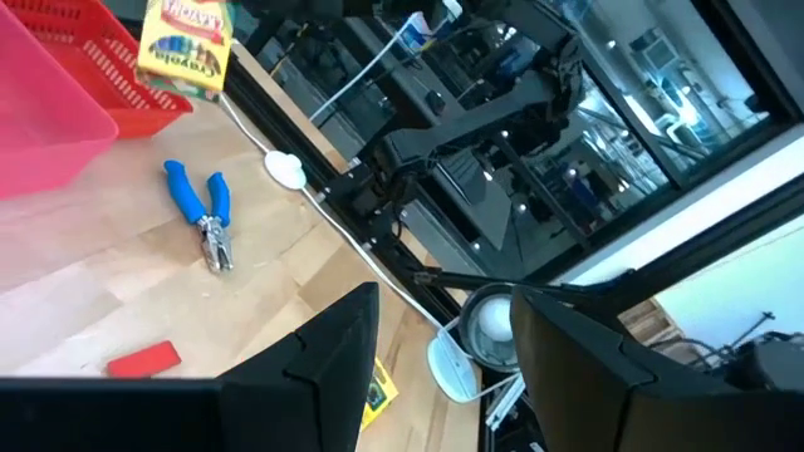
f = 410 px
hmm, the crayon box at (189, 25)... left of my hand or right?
left
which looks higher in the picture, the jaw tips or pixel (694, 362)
the jaw tips
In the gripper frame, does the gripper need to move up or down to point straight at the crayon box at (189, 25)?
up
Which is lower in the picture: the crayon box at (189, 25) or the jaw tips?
the jaw tips
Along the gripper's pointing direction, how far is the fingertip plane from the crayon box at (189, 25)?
31.9 cm
